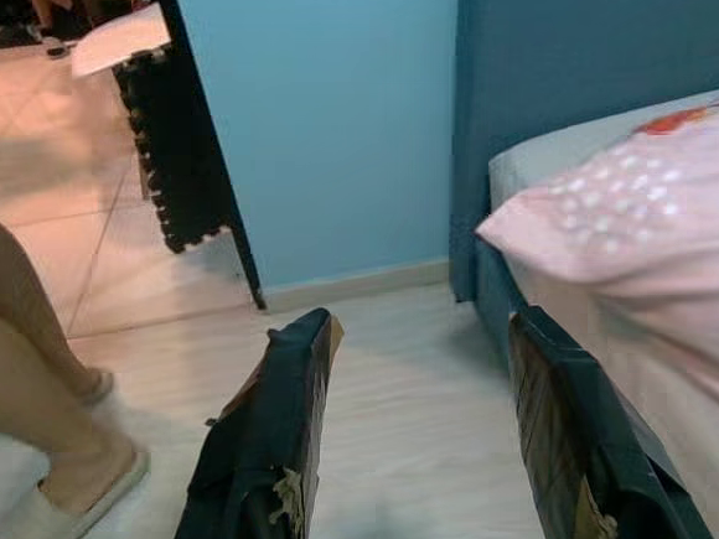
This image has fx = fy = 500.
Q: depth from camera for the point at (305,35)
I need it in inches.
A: I'd estimate 29.5 inches.
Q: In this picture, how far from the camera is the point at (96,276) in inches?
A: Approximately 46.6 inches.
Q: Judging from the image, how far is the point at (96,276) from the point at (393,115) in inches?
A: ~31.0 inches
